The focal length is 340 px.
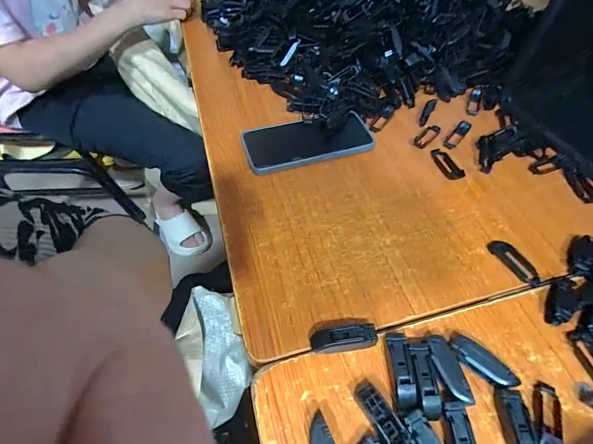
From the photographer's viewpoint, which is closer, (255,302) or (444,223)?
(255,302)

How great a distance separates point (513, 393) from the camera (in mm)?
267

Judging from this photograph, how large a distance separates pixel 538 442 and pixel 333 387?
0.149 metres

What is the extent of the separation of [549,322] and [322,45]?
48.3 cm

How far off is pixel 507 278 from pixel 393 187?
0.153m

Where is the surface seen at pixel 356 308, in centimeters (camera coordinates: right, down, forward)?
(5.6, 8.1, 32.1)

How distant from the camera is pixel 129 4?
631mm

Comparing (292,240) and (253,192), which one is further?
(253,192)

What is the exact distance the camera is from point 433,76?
536 millimetres

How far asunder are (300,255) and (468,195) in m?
0.220

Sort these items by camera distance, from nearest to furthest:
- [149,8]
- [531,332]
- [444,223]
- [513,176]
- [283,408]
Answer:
[283,408] < [531,332] < [444,223] < [513,176] < [149,8]

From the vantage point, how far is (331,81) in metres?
0.494

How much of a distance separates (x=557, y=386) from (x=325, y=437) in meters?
0.201

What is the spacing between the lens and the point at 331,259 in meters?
0.353

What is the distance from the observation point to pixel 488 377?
27.7cm

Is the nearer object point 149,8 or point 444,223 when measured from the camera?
point 444,223

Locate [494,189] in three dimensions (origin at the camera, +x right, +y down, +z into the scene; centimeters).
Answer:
(24.1, -3.9, 41.9)

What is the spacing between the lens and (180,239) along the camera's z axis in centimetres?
101.7

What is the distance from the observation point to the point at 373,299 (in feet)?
1.073

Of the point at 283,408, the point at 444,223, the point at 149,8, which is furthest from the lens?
the point at 149,8

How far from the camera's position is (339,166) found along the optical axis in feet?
1.430

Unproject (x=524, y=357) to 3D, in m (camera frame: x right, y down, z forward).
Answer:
(0.198, 0.118, 0.298)

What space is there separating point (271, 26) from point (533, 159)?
0.436 meters
